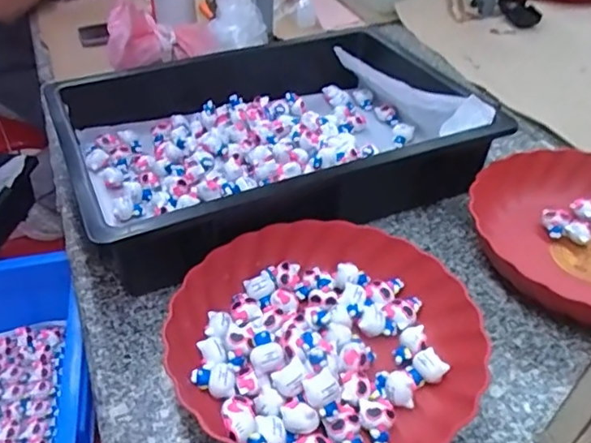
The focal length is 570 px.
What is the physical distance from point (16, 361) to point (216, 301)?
15.68 inches

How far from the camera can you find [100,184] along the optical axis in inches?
26.12

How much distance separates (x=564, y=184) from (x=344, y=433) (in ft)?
1.332

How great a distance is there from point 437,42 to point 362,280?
598 mm

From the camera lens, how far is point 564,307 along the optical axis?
484mm

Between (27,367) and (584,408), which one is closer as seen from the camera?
(584,408)

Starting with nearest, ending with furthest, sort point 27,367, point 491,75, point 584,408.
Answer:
point 584,408 < point 27,367 < point 491,75

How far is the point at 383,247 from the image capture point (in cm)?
52.9

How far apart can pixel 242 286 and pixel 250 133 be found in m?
0.228

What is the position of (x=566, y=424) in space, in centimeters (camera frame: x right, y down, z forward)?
(18.1, 13.6, 38.4)

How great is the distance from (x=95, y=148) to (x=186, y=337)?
1.111 feet

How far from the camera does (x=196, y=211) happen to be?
0.486m

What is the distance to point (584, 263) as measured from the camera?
0.572 meters

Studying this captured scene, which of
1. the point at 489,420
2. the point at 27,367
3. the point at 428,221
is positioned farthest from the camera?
the point at 27,367

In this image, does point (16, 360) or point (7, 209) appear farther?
point (7, 209)

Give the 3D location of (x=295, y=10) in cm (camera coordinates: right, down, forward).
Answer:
(0.1, -36.6, 98.0)

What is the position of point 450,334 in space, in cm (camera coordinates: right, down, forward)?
(13.0, 9.4, 47.5)

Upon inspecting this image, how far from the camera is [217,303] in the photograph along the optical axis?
49.8 cm

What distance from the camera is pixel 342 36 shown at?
76.5 centimetres

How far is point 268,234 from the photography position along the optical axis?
0.535 meters

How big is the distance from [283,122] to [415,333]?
34.1 centimetres

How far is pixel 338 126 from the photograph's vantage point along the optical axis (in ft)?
2.392

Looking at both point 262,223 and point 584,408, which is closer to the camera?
point 584,408
